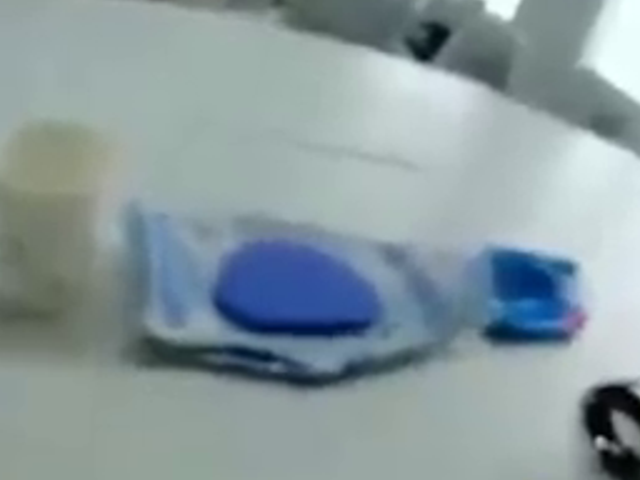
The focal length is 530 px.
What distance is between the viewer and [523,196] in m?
0.701

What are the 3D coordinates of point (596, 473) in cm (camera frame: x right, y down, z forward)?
(19.7, 15.2, 30.5)

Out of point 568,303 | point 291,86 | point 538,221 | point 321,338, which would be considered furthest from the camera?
point 291,86

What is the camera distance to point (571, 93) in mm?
1601

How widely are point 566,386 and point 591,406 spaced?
0.093 feet

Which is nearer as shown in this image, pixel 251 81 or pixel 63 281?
pixel 63 281

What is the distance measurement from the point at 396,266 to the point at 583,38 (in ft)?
9.095

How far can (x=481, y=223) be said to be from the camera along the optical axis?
1.842 ft

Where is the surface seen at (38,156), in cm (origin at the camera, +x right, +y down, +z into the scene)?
(-13.5, -4.3, 23.1)

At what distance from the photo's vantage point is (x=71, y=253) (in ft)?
0.774

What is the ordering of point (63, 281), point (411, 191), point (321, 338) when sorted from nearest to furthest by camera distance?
point (63, 281), point (321, 338), point (411, 191)

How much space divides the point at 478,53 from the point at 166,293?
2.118 m

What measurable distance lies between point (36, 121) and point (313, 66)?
537 mm

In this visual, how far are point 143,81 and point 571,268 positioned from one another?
1.583ft

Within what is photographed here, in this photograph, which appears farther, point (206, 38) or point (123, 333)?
point (206, 38)

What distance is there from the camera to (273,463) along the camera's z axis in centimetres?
23.1

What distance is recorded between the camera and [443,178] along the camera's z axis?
62.4cm

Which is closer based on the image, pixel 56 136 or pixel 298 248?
pixel 56 136

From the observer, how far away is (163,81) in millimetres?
573

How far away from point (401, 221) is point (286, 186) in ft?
0.366

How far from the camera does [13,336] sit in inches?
9.01

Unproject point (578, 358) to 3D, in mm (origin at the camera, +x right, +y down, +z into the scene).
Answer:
(227, 96, 414)

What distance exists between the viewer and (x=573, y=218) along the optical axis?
2.369ft
